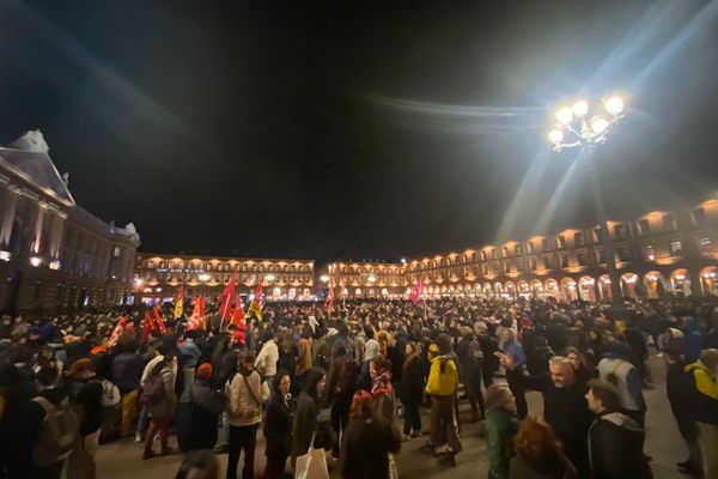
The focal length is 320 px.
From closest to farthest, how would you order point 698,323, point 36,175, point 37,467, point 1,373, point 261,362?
1. point 37,467
2. point 1,373
3. point 261,362
4. point 698,323
5. point 36,175

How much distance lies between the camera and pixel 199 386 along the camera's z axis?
4.43 metres

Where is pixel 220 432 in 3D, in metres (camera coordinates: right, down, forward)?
(-2.98, 4.17, 6.83)

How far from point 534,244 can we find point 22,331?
51344mm

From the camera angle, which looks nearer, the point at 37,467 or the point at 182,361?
the point at 37,467

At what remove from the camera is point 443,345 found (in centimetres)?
623

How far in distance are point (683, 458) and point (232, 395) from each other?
6925 millimetres

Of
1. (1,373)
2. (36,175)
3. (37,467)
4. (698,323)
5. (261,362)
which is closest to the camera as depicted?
(37,467)

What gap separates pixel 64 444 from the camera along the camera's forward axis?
3373 mm

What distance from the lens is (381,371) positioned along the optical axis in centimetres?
500

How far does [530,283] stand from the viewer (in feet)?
152

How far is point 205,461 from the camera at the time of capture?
7.89ft

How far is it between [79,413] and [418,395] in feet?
17.3

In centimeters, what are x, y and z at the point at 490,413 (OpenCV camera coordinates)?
(146, 195, 354)

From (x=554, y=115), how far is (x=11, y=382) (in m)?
14.9

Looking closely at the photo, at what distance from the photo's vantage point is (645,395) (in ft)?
25.5

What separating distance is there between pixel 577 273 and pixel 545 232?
698 cm

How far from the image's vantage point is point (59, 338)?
10.1 m

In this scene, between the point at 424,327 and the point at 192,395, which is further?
the point at 424,327

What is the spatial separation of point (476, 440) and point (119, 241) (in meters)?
66.8

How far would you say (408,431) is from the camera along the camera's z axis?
6.26 m

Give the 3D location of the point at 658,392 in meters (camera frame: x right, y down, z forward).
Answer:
(7.54, 3.84, 7.96)

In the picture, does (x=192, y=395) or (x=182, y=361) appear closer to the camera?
(x=192, y=395)
